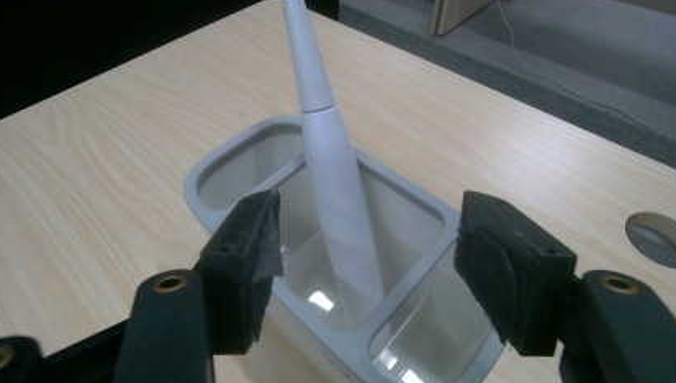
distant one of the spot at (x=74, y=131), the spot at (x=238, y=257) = the spot at (x=74, y=131)
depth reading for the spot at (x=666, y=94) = 113 centimetres
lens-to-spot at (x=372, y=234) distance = 18 centimetres
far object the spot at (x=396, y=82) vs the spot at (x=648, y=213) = the spot at (x=396, y=82)
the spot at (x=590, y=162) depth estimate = 31 centimetres
